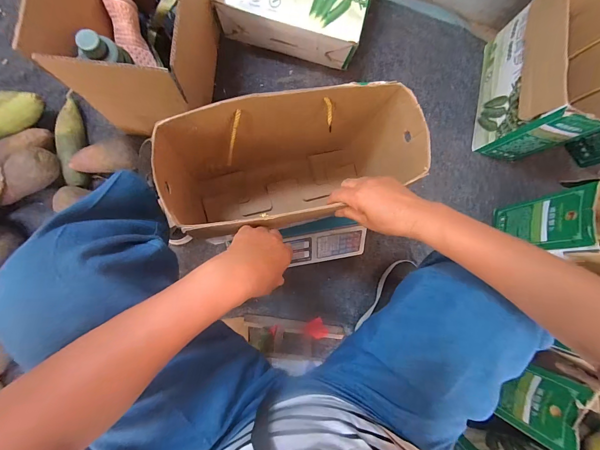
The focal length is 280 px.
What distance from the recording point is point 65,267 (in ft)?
0.808

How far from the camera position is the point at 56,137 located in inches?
25.66

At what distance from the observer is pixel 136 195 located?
1.361 feet

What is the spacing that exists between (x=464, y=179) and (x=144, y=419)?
882mm

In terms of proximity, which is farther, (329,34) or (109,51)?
(329,34)

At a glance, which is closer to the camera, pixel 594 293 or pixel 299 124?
pixel 594 293

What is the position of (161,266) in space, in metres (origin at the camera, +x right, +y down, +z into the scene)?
(-0.163, 0.048, 0.332)

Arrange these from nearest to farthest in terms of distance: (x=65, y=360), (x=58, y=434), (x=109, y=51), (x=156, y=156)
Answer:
(x=58, y=434) → (x=65, y=360) → (x=156, y=156) → (x=109, y=51)

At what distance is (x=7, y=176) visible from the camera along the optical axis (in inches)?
23.43

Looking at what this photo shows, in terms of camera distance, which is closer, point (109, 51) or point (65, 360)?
point (65, 360)

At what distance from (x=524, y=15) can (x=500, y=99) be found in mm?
215

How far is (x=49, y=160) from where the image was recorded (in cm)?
61.8

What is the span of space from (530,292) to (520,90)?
0.639 meters

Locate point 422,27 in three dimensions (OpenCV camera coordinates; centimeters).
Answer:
(36.2, -58.2, 83.3)

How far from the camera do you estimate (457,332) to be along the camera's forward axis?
1.063 feet

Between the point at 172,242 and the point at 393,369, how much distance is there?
0.545 m

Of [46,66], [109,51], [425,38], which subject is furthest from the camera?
[425,38]

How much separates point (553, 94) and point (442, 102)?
269 mm

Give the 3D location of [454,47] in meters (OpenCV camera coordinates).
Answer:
(0.464, -0.533, 0.847)

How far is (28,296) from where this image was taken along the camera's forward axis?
235 mm

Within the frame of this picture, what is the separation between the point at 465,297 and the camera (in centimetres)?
32.3

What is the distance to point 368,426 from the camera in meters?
0.352

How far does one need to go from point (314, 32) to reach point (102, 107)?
0.492 m
